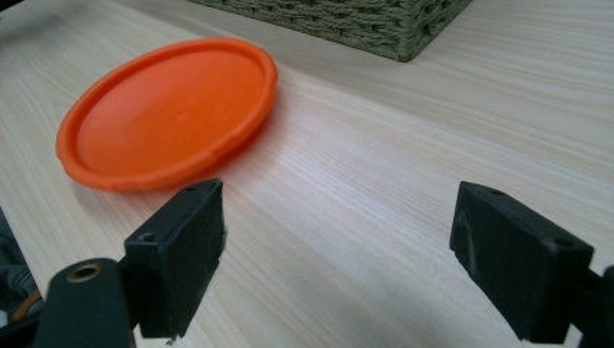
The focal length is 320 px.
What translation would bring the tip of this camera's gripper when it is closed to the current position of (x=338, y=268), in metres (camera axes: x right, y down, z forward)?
(0.005, 0.036, 0.028)

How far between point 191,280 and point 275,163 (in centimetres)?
11.6

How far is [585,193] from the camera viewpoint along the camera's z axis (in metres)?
0.138

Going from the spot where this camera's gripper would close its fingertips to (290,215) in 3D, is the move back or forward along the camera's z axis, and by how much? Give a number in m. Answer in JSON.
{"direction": "forward", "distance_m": 0.050}

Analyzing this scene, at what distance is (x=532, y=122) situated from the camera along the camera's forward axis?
0.545 feet

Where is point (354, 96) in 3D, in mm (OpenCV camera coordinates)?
(31, -51, 207)

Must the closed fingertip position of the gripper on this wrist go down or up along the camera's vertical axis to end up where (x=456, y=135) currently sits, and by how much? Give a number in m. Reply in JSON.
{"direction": "up", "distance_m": 0.027}

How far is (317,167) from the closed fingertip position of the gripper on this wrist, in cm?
6.6

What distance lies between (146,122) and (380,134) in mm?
161

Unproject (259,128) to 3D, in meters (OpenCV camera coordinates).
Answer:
(-0.031, -0.030, 0.207)

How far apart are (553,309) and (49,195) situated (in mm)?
266

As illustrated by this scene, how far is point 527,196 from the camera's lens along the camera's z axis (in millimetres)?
143

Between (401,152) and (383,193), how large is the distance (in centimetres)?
2.8

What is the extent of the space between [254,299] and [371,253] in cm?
5.6

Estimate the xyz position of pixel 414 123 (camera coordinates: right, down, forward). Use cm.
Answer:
(6.3, -2.9, 18.2)

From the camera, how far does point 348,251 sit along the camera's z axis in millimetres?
144

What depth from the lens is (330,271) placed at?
141mm

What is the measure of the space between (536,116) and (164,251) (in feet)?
0.626

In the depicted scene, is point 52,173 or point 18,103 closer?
point 52,173

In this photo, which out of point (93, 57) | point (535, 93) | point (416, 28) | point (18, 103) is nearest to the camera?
point (535, 93)

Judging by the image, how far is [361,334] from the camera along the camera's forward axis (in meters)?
0.123

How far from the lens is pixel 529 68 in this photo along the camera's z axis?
0.622ft

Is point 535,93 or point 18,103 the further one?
point 18,103

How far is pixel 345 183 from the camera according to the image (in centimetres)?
16.7

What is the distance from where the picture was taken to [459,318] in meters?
0.120

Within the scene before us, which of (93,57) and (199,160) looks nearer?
(199,160)

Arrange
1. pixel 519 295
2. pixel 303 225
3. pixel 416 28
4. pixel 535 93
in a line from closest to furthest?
pixel 519 295, pixel 303 225, pixel 535 93, pixel 416 28
